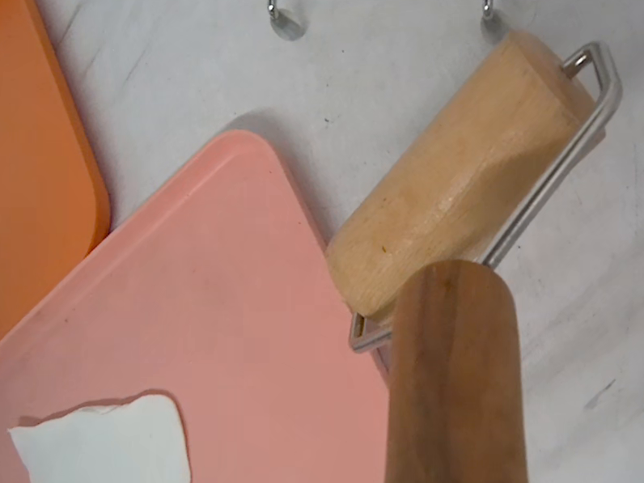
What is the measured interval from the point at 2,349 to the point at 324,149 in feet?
0.901

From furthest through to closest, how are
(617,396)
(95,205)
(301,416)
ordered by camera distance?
(95,205)
(301,416)
(617,396)

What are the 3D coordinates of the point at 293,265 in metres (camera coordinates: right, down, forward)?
(-0.012, 0.012, 0.291)

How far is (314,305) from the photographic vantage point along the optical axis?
0.282 m

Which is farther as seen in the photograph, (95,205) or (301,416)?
(95,205)

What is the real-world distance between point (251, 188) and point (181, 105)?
7.3 cm

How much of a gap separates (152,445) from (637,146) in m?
0.298

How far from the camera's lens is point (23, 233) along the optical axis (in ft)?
1.398

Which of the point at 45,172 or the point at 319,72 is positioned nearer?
the point at 319,72

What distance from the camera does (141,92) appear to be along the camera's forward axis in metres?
0.370

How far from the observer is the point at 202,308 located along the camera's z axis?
32.7 cm

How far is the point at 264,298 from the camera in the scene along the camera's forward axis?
11.87 inches

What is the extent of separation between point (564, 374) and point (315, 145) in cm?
16.3

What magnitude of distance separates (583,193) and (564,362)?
0.066m

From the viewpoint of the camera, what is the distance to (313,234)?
27.8 centimetres

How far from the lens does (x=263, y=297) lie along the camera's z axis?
0.990 ft

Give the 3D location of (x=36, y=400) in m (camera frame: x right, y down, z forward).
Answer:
(-0.176, 0.097, 0.407)

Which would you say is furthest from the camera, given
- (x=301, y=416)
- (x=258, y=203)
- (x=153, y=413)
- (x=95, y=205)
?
(x=95, y=205)

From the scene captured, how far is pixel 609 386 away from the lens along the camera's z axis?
7.68 inches

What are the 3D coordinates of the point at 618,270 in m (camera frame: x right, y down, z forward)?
(0.118, 0.011, 0.196)

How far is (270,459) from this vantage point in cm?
29.1

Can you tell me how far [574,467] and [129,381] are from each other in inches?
10.25

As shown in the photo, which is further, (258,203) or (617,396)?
(258,203)
